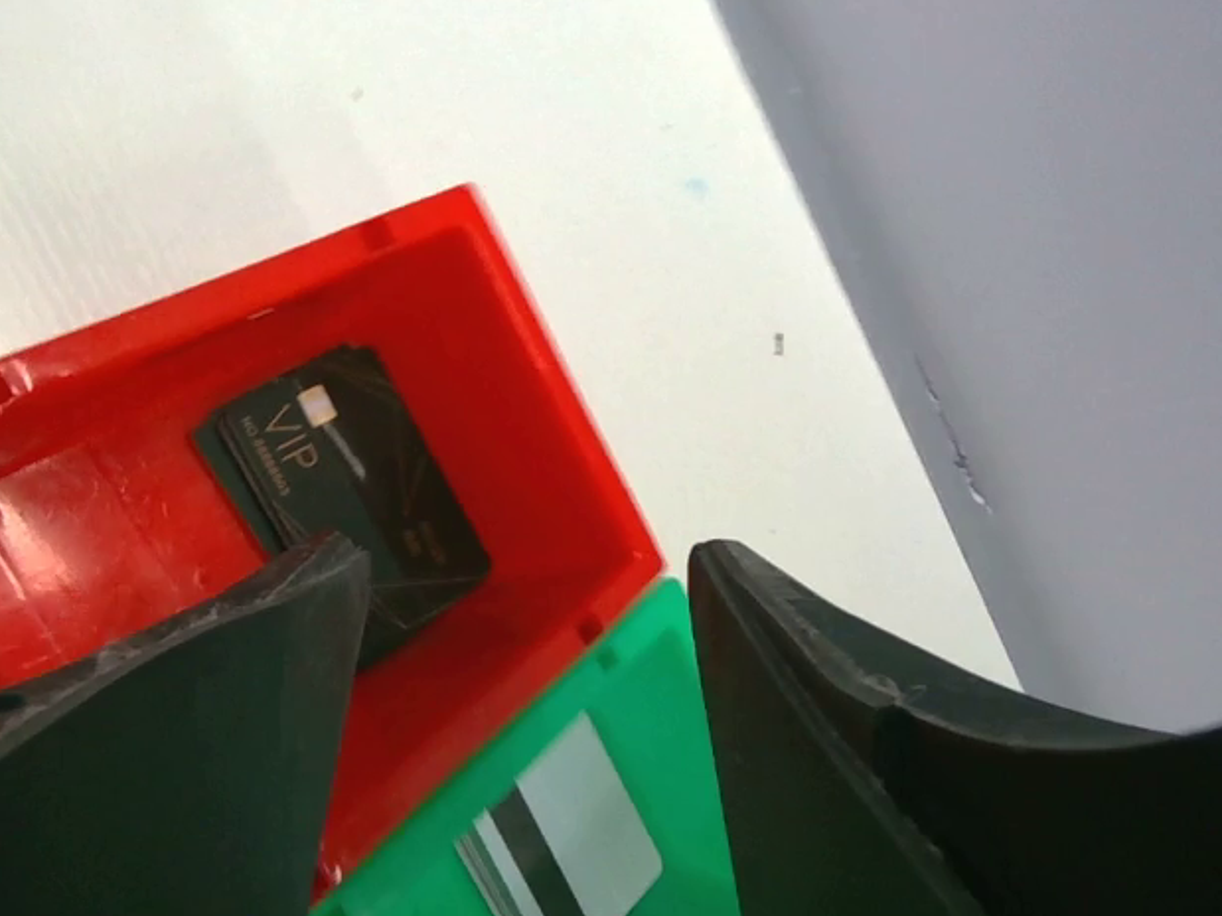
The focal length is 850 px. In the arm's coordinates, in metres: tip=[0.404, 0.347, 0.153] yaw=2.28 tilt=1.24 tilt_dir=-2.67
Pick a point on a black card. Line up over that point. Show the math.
Black card: pixel (346, 486)
Spot straight below the gripper: (281, 618)
Offset right in the picture: about 0.011 m
Offset up in the picture: about 0.038 m
Picture right, in the arm's axes = (cos(yaw), sin(yaw)) = (cos(2.28), sin(2.28)) = (-0.651, 0.759)
Picture up, in the arm's axes = (-sin(yaw), cos(yaw)) = (-0.759, -0.651)
Move = offset right * picture right + offset up * picture up = 0.011 * (-0.651, 0.759) + 0.038 * (-0.759, -0.651) = (-0.036, -0.016) m
Target = tip + move = (0.404, 0.347) + (-0.036, -0.016) = (0.368, 0.331) m
Distance to move = sqrt((-0.036)^2 + (-0.016)^2) = 0.039 m
Already lined up (within 0.02 m)? 0.039 >= 0.02, so no
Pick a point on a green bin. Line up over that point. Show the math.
Green bin: pixel (658, 664)
Spot straight below the gripper: (281, 618)
Offset right in the picture: about 0.087 m
Offset up in the picture: about -0.013 m
Picture right, in the arm's axes = (cos(yaw), sin(yaw)) = (cos(2.28), sin(2.28)) = (-0.651, 0.759)
Picture up, in the arm's axes = (-sin(yaw), cos(yaw)) = (-0.759, -0.651)
Move = offset right * picture right + offset up * picture up = 0.087 * (-0.651, 0.759) + (-0.013) * (-0.759, -0.651) = (-0.047, 0.074) m
Target = tip + move = (0.404, 0.347) + (-0.047, 0.074) = (0.357, 0.421) m
Distance to move = sqrt((-0.047)^2 + 0.074^2) = 0.088 m
Already lined up (within 0.02 m)? 0.088 >= 0.02, so no
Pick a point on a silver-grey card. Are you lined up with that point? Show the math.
Silver-grey card: pixel (559, 841)
Spot straight below the gripper: (281, 618)
Offset right in the picture: about 0.088 m
Offset up in the picture: about -0.065 m
Picture right, in the arm's axes = (cos(yaw), sin(yaw)) = (cos(2.28), sin(2.28)) = (-0.651, 0.759)
Picture up, in the arm's axes = (-sin(yaw), cos(yaw)) = (-0.759, -0.651)
Move = offset right * picture right + offset up * picture up = 0.088 * (-0.651, 0.759) + (-0.065) * (-0.759, -0.651) = (-0.008, 0.109) m
Target = tip + move = (0.404, 0.347) + (-0.008, 0.109) = (0.396, 0.456) m
Distance to move = sqrt((-0.008)^2 + 0.109^2) = 0.109 m
Lined up (within 0.02 m)? 0.109 >= 0.02, so no
